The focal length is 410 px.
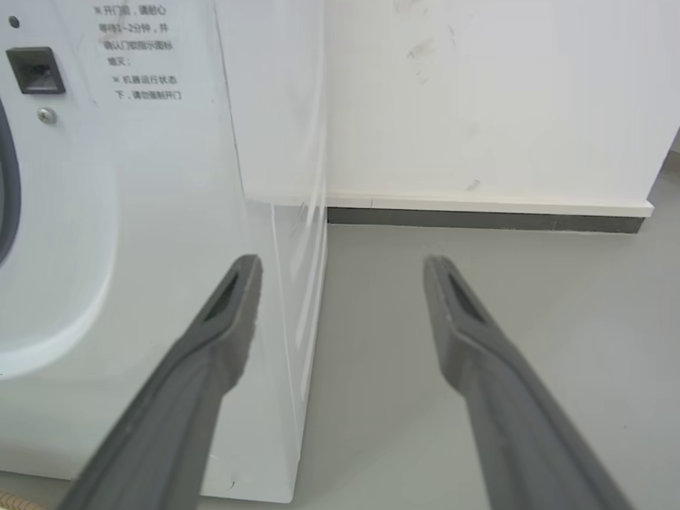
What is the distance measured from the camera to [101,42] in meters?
0.166

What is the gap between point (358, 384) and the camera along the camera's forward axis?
0.618 m

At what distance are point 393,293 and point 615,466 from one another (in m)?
0.406

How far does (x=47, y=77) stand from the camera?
0.196 metres

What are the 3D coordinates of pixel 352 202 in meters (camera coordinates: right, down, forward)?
(0.027, -0.118, 0.913)

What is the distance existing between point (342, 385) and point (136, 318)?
40.1 cm

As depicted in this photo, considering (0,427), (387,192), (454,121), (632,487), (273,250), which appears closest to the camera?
(273,250)

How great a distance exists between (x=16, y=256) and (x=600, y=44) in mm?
858

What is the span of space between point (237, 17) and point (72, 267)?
0.667 ft

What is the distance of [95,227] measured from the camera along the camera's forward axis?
0.251 m

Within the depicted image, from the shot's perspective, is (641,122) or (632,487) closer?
(632,487)

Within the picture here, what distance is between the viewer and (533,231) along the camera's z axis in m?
0.910

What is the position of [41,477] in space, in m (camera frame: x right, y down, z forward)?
(-0.360, 0.268, 0.484)

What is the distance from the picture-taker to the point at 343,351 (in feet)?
2.197

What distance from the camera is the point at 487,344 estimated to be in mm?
83

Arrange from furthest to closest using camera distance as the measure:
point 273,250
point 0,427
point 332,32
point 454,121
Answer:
point 454,121
point 332,32
point 0,427
point 273,250

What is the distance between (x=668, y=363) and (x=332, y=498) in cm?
54.8

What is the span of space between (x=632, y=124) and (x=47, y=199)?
0.917 meters

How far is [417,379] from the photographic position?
24.53 inches

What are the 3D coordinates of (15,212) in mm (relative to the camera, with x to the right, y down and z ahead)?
(-207, -27, 254)

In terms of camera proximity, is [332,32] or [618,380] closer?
[618,380]

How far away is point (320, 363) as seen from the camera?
0.648 meters

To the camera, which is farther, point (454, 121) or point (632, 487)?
point (454, 121)
